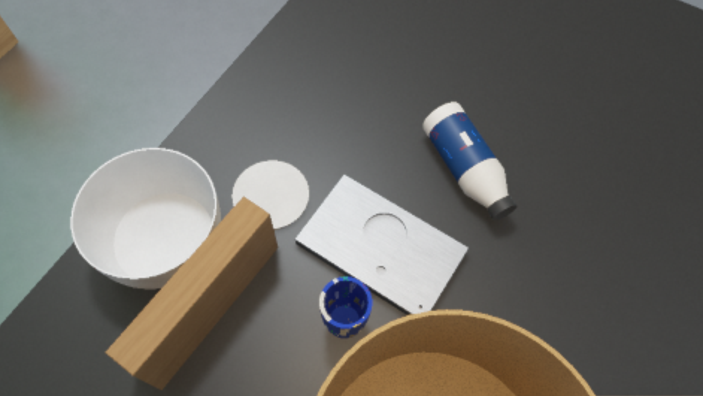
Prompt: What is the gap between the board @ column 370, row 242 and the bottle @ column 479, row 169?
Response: 0.043 metres

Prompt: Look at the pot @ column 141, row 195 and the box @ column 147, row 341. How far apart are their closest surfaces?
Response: 0.005 metres

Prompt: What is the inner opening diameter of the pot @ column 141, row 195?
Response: 0.141 metres

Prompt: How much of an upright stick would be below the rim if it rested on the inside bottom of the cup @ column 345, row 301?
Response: 0.069 metres

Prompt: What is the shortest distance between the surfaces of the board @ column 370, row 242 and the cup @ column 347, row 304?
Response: 0.022 metres

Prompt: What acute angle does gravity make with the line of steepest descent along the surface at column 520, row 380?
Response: 3°

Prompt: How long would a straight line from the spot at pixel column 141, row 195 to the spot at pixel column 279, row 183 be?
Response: 0.160 metres

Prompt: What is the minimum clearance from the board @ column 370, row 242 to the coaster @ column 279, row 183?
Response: 0.015 metres

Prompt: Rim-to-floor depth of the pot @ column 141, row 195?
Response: 0.073 metres

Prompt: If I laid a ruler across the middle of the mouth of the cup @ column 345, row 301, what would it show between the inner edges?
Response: 0.042 metres

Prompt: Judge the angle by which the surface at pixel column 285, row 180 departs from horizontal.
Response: 0°

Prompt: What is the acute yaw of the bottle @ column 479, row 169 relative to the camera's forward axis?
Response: 30°

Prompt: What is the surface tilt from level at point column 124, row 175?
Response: 83°

